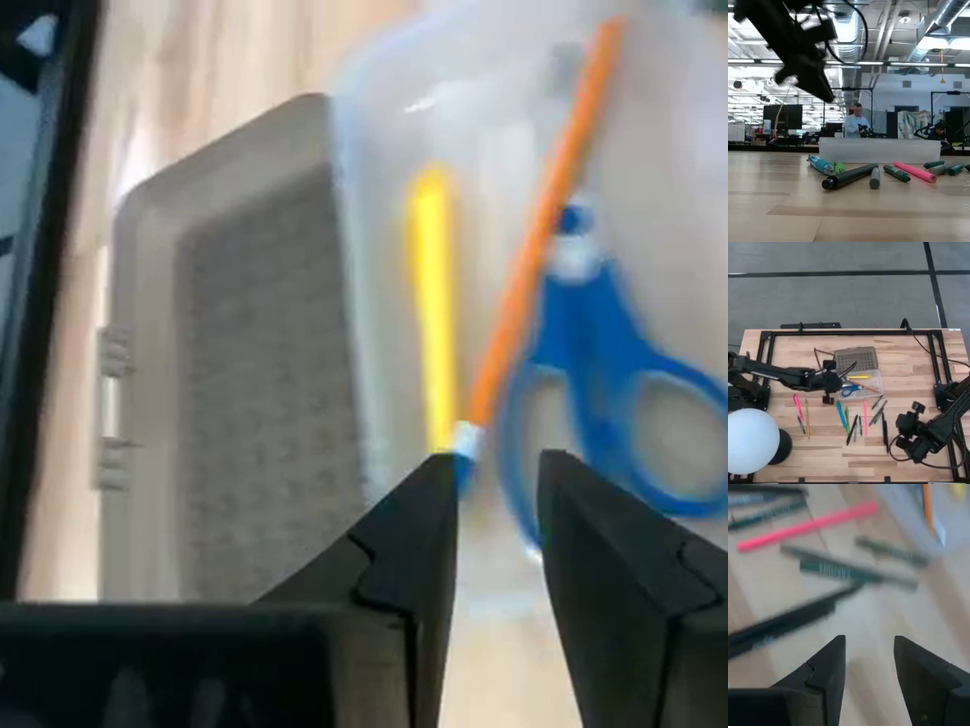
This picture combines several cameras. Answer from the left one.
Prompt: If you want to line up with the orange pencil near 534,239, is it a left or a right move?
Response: Hmm, right.

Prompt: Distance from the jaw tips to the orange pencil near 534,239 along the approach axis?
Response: About 131mm along the axis.

